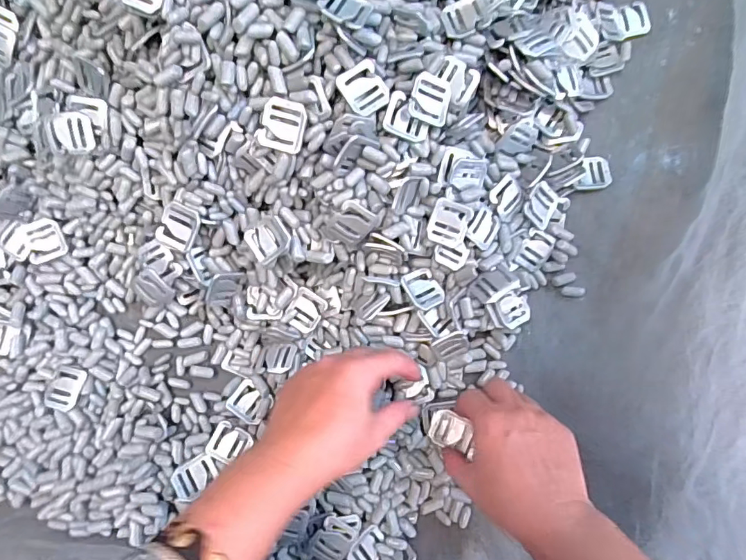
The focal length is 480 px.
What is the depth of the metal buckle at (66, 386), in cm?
40.4
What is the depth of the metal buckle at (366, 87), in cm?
34.7
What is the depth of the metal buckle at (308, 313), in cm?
42.0
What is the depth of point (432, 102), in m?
0.350
